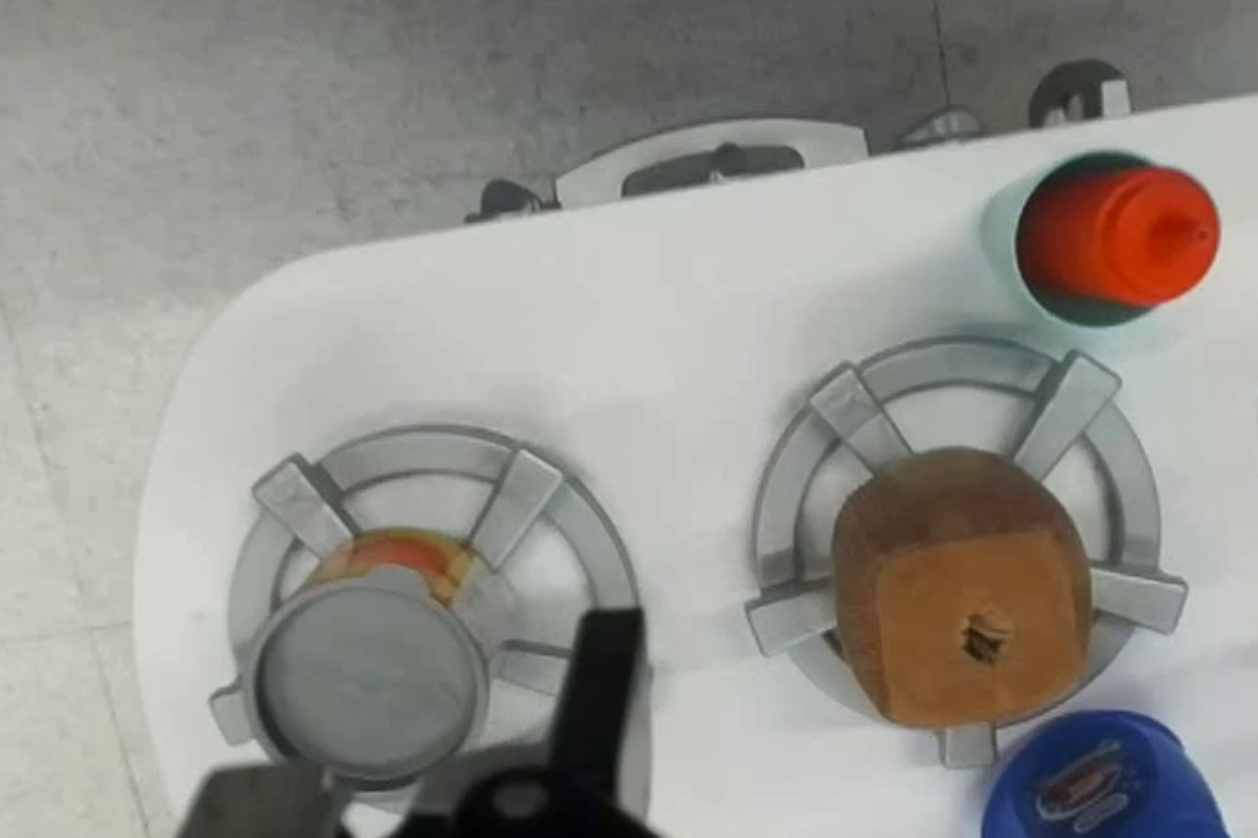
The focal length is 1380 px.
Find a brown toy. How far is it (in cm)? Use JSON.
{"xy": [948, 579], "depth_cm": 39.0}
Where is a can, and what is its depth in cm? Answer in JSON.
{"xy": [368, 684], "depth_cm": 38.1}
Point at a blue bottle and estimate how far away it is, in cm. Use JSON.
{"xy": [1112, 833], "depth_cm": 39.9}
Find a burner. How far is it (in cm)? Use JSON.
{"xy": [1070, 411], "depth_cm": 42.8}
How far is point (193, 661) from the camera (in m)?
0.463
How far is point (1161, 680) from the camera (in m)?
0.474
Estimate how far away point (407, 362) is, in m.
0.446
